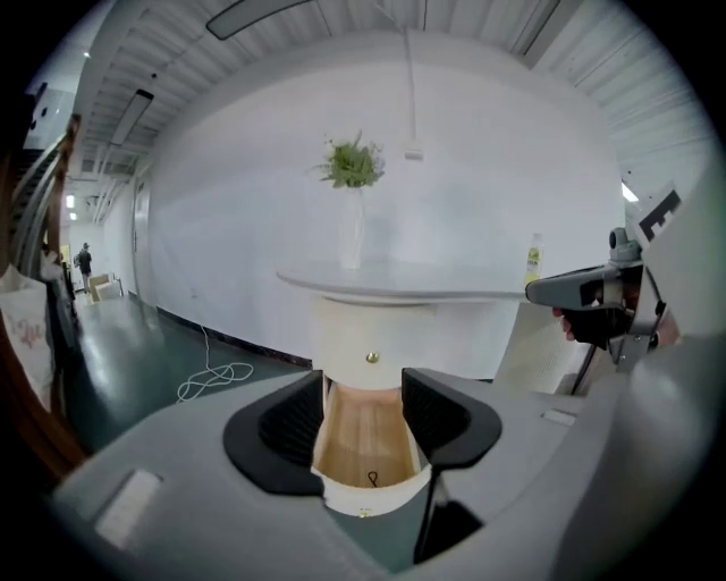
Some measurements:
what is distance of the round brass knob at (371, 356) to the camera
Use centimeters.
The depth is 36.2 cm.
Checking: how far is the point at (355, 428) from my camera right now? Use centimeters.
Approximately 44.2 cm.
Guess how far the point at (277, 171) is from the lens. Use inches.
Depth: 33.1 in.
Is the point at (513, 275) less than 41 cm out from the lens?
No
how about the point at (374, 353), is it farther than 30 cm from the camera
Yes
